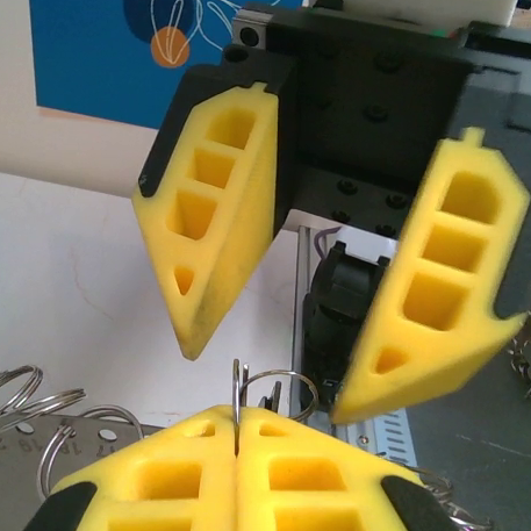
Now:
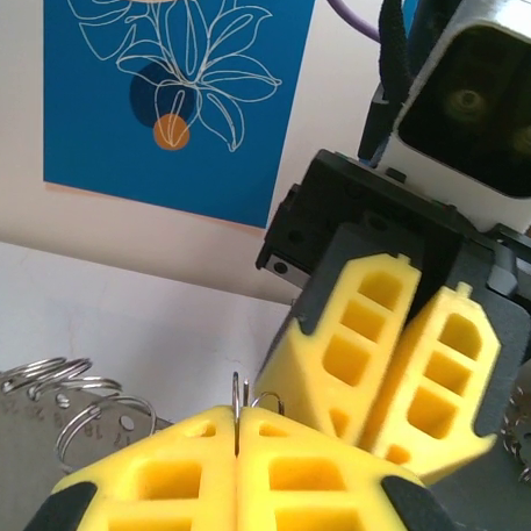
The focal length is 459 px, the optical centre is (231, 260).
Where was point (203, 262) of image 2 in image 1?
hidden
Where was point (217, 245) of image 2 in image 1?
hidden
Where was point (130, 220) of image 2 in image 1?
[130, 146]
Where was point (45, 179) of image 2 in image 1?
[39, 103]
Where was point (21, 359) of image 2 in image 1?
[25, 287]
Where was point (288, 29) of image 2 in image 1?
out of view
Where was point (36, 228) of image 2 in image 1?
[33, 157]
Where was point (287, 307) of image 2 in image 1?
[294, 234]
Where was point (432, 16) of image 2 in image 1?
out of view
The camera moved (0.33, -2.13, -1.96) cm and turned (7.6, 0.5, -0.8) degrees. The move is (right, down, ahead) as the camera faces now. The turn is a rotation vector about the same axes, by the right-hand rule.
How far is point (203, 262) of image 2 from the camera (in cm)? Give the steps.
Match in image 1: hidden, so can't triangulate
Depth ≈ 85.1 cm
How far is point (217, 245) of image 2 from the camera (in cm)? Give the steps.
Match in image 1: hidden, so can't triangulate
Depth ≈ 83.4 cm
